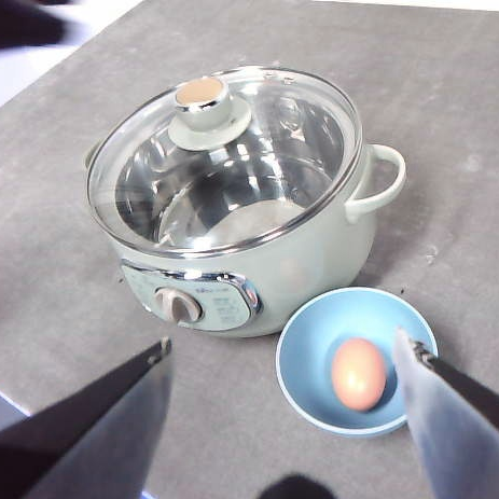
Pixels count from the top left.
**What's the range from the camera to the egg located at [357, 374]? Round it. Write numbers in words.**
fourteen inches

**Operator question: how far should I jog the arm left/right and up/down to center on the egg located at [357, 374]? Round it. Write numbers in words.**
two inches to the right; six inches down

